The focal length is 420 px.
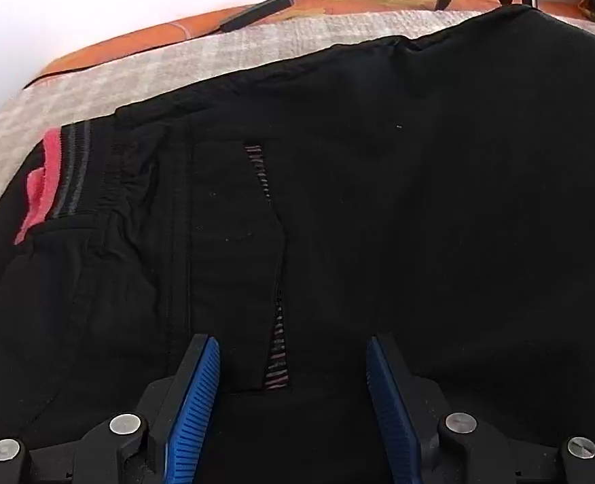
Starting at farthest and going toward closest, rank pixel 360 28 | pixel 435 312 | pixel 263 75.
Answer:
pixel 360 28 → pixel 263 75 → pixel 435 312

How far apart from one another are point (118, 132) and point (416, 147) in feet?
0.523

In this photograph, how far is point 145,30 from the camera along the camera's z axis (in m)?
0.396

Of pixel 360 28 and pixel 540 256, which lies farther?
pixel 360 28

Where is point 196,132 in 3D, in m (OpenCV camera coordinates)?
(-0.051, -0.055, 0.203)

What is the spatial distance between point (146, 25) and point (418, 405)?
1.520 ft

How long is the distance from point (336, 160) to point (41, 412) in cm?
15.3

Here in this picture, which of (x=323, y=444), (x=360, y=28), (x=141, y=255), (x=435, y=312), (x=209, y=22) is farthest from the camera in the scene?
(x=209, y=22)

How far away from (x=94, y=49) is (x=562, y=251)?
0.466 metres

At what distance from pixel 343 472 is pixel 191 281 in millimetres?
85

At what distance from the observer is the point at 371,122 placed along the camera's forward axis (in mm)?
182

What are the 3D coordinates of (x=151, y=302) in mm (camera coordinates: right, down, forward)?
(-53, 22, 144)

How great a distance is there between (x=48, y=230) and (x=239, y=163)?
9.6 centimetres

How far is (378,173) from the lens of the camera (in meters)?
0.166

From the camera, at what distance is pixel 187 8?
39.0cm

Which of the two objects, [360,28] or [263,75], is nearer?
[263,75]

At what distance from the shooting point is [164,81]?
0.279 meters

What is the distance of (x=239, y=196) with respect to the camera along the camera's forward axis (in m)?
0.172

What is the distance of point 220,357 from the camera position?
12.9cm

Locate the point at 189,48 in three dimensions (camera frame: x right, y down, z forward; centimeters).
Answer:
(-9.0, -16.1, 31.3)

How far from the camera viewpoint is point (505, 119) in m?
0.156

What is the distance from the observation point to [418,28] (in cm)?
28.8

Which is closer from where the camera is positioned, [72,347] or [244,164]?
[72,347]
